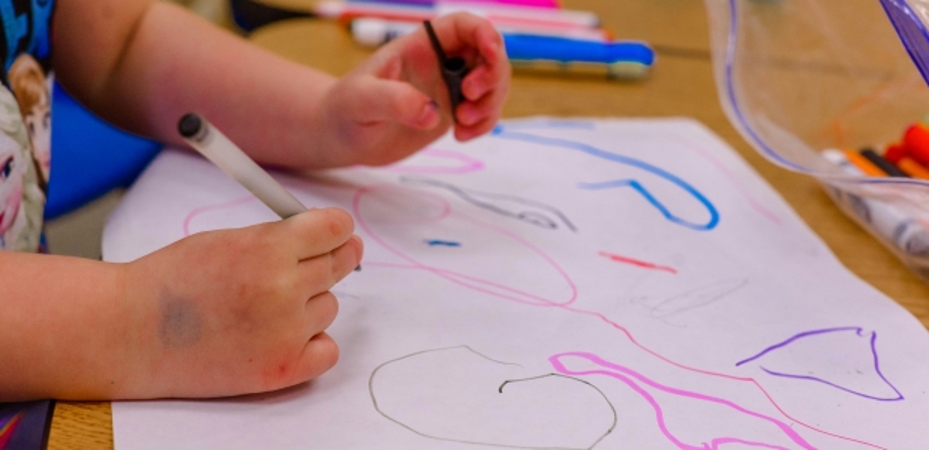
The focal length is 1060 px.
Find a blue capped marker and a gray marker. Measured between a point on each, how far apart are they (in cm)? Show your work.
Blue capped marker: pixel (582, 54), depth ≈ 65.5 cm
Gray marker: pixel (238, 165), depth ≈ 37.4 cm
Offset in the image plane ≈ 17.4 cm
Depth offset = 65.5 - 37.4 = 28.1 cm
Straight-line distance = √(offset in the image plane² + depth offset²) = √(17.4² + 28.1²) = 33.1 cm
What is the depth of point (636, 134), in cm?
58.9
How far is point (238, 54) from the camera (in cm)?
52.4
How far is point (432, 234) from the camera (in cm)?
48.1
